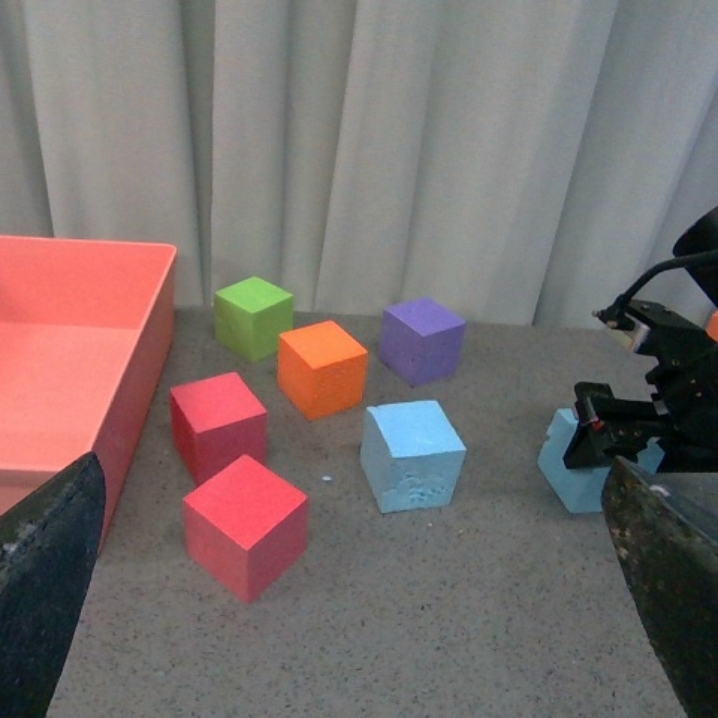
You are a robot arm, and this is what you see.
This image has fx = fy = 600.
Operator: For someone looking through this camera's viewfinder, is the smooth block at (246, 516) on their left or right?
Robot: Left
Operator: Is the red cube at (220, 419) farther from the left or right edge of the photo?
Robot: Right
